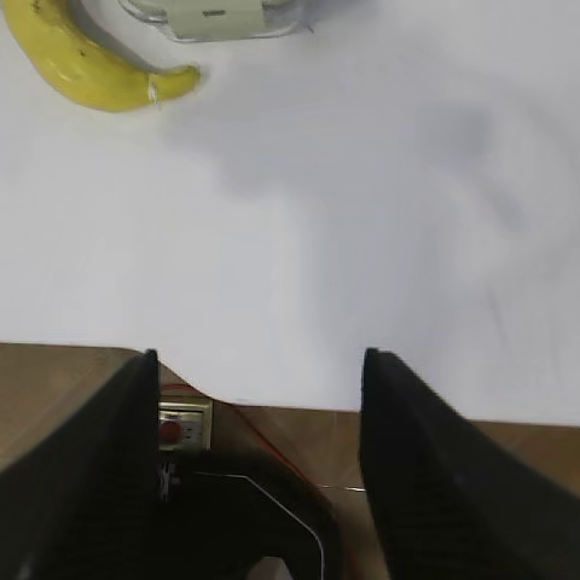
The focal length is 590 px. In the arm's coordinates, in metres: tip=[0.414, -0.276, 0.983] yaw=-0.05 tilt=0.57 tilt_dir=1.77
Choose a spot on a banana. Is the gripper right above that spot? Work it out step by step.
Banana: at (79, 67)
Spot straight below the gripper: (305, 360)
Offset right in the image: about -0.114 m
Offset up in the image: about 0.152 m
Image right, in the arm's axes = (cos(yaw), sin(yaw)) = (cos(-0.05), sin(-0.05)) = (0.999, -0.050)
Image up, in the arm's axes = (-sin(yaw), cos(yaw)) = (0.050, 0.999)
Move = offset right * image right + offset up * image up = -0.114 * (0.999, -0.050) + 0.152 * (0.050, 0.999) = (-0.106, 0.158) m
Goal = tip + move = (0.414, -0.276) + (-0.106, 0.158) = (0.308, -0.118) m
Distance to move = sqrt((-0.106)^2 + 0.158^2) = 0.190 m
Lined up (within 0.02 m)? 0.190 >= 0.02, so no
